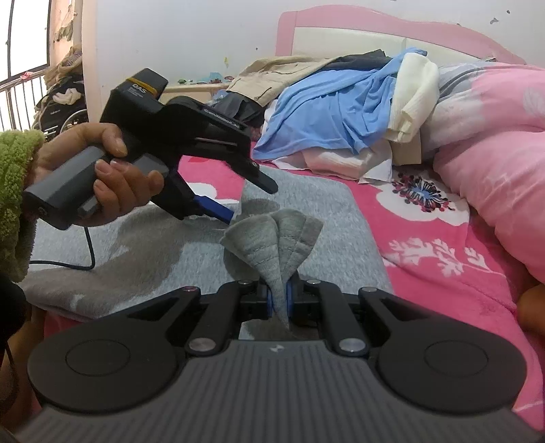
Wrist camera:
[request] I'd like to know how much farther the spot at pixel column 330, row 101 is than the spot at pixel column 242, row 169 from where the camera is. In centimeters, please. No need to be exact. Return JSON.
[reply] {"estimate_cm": 19}
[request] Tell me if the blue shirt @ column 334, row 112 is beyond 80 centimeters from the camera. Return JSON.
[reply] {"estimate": false}
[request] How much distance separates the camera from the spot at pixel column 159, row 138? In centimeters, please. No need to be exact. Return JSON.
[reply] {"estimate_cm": 20}
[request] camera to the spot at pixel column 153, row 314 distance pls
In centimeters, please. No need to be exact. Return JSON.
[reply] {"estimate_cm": 7}
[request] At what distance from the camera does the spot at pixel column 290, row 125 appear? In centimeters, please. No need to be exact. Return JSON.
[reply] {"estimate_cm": 41}
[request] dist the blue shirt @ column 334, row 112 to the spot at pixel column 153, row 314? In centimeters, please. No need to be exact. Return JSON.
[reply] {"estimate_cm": 44}
